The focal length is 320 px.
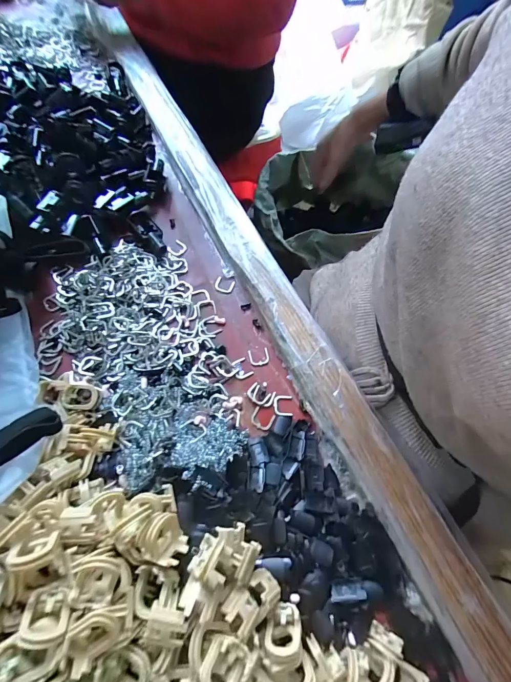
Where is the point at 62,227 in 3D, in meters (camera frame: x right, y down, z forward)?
(-0.197, -0.115, 0.322)

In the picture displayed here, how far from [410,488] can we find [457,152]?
0.765ft

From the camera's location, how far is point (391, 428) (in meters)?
0.28

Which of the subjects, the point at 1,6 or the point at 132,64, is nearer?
the point at 132,64

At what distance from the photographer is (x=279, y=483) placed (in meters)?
0.25

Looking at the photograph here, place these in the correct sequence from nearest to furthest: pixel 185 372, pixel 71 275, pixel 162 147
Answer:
pixel 185 372
pixel 71 275
pixel 162 147

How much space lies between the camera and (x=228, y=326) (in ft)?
1.05

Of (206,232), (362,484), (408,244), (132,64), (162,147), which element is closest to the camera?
(408,244)

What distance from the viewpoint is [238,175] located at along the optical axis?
0.82 meters

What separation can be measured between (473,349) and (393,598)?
0.635ft

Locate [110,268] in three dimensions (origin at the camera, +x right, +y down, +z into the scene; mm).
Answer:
(-149, -74, 325)

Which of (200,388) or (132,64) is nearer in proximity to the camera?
(200,388)

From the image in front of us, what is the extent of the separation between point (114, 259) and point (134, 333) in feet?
0.30

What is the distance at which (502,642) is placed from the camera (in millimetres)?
211

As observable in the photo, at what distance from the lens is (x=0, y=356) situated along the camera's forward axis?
0.919 feet

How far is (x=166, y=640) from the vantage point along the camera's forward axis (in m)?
0.17

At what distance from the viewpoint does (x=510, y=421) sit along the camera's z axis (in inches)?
5.80

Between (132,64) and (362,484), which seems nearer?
(362,484)

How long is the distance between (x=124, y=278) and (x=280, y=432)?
0.709ft

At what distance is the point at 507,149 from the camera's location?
15.1 centimetres

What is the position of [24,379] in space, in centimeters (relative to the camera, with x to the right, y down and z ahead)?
(-19.8, 3.3, 27.2)

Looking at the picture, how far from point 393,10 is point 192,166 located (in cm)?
143.7

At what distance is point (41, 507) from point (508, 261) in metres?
0.29
